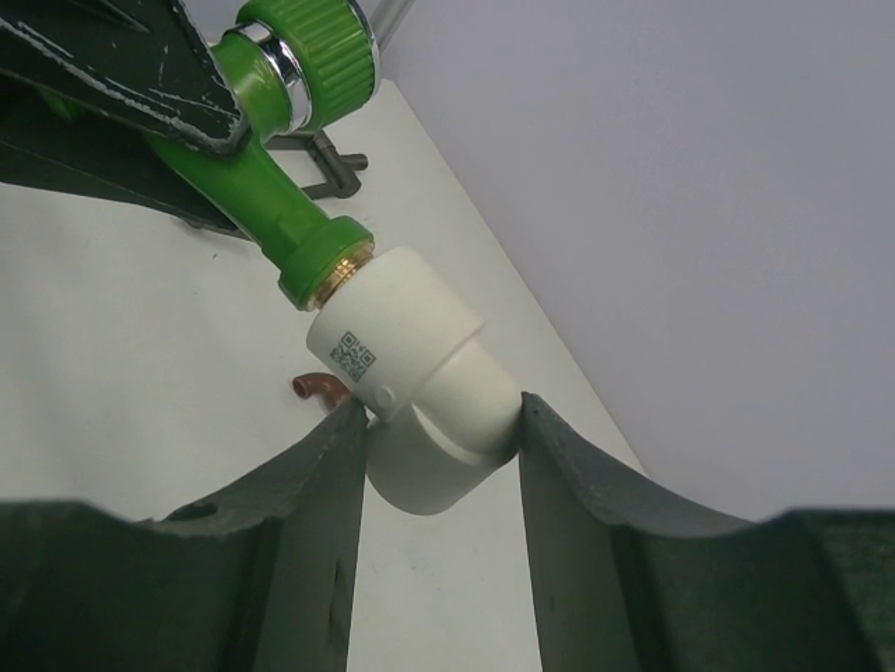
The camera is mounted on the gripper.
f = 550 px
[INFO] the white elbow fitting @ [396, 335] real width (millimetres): 35
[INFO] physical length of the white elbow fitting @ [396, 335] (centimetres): 5.8
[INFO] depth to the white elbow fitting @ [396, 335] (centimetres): 12.7
